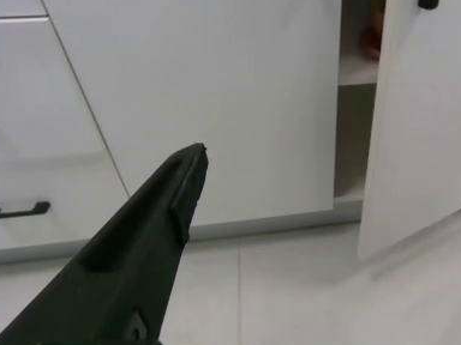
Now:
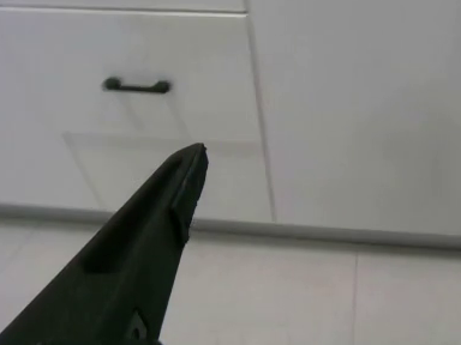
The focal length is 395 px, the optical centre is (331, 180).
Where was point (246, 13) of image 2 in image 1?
[47, 17]
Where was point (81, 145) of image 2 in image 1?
out of view
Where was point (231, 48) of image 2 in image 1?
[39, 55]
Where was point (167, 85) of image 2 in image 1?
out of view
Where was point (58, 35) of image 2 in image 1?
out of view
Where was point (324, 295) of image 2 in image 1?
[207, 296]
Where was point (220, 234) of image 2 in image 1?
hidden
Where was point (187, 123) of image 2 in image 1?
[13, 142]
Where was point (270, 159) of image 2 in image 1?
[119, 167]
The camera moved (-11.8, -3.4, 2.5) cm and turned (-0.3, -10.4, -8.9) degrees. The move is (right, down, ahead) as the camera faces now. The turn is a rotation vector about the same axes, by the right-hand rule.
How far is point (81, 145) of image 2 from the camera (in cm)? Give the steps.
Same point in image 1: out of view, so can't triangulate
Estimated depth ≈ 70.0 cm
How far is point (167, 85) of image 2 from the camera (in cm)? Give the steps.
Same point in image 1: out of view, so can't triangulate
Estimated depth ≈ 59.1 cm
